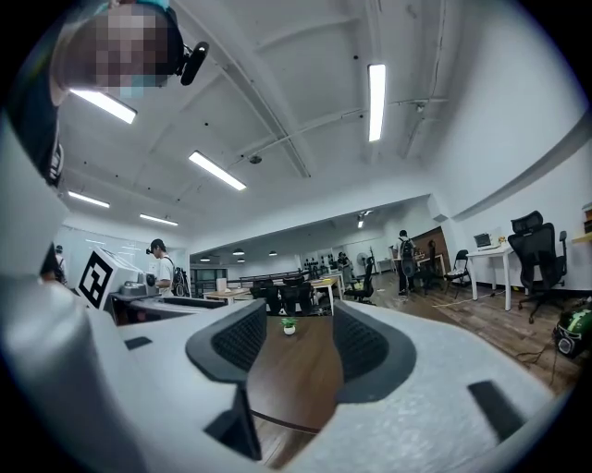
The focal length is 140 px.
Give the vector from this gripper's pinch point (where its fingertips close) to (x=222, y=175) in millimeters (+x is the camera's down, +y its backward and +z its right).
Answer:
(-1069, -2117, -1336)

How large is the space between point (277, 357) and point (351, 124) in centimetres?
325.0

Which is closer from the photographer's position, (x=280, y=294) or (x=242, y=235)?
(x=280, y=294)

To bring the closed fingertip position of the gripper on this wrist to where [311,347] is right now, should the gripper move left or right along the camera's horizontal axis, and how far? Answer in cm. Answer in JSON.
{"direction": "right", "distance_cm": 7.3}

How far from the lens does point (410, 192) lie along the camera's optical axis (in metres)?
2.542

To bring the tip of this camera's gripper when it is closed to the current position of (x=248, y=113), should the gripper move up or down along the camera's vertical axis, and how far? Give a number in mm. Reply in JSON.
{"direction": "up", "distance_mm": 2079}

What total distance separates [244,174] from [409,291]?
5191mm

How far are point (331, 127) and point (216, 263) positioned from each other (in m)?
5.491

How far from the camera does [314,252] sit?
5070 mm

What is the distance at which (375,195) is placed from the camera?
2.846 meters

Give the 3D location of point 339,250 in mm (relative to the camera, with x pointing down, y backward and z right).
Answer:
(707, -4957, 1528)

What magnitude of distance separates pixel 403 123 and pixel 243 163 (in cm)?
349.9

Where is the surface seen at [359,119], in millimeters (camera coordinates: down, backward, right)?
(-2062, -2023, 1139)

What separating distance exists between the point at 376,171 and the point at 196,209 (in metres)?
5.924

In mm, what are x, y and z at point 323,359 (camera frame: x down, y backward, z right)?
(515, -436, 104)

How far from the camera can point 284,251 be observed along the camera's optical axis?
4.760 meters

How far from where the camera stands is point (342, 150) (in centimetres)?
280.7

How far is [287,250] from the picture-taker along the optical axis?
4.750 meters

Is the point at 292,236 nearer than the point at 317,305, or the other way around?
the point at 317,305

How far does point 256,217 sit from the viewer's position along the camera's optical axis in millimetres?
3898

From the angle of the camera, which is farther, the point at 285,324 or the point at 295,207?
the point at 295,207

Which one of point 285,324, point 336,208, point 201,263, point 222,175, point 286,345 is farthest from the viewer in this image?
point 201,263

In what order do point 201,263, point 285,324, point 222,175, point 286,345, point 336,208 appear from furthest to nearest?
point 201,263, point 336,208, point 222,175, point 285,324, point 286,345

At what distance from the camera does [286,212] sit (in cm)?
358.5

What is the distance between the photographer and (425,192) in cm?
240.4

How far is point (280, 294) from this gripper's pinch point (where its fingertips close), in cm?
248.3

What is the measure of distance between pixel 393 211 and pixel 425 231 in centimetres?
163.4
